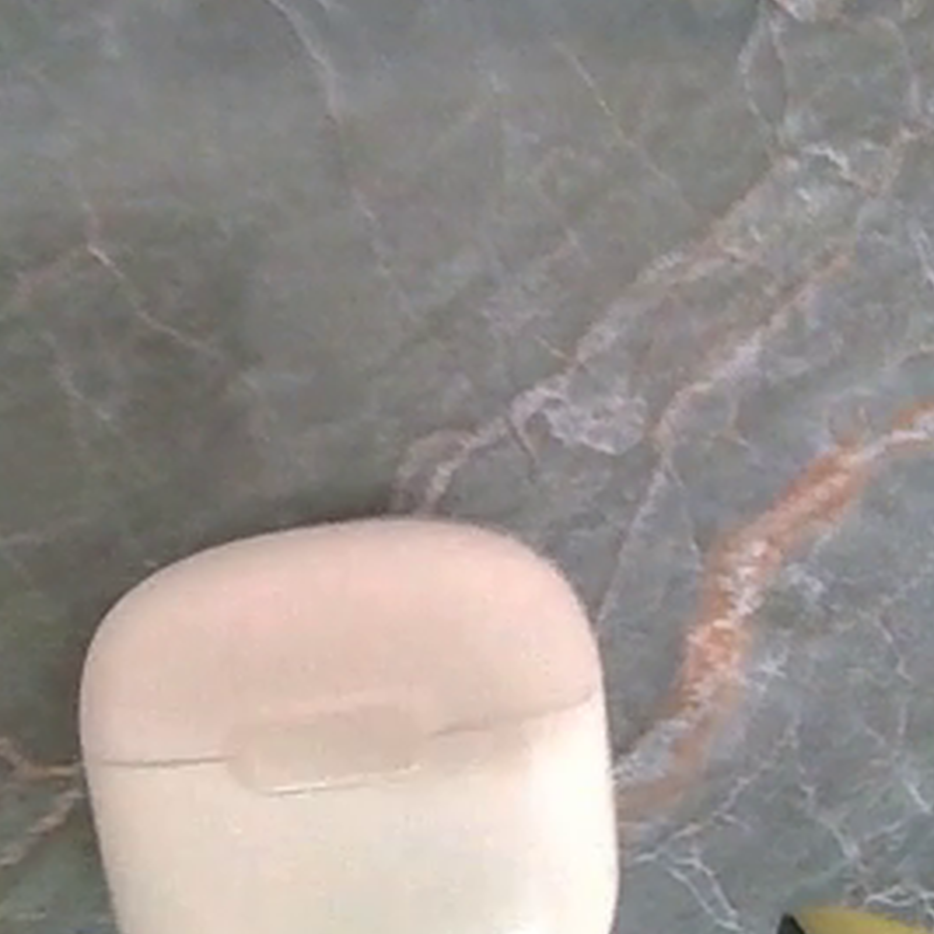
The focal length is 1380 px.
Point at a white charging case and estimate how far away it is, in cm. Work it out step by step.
Position in the image: (341, 722)
Opposite edges: (95, 817), (605, 753)
Size in the image = sqrt((605 - 95)**2 + (817 - 753)**2) = 514 px
Real size ~ 4.5 cm
Distance = focal length * real size / size in the image = 1380 * 4.5 / 514 = 12.1 cm
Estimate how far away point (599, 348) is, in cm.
13.7
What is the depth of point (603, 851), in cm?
12.6
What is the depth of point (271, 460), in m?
0.131
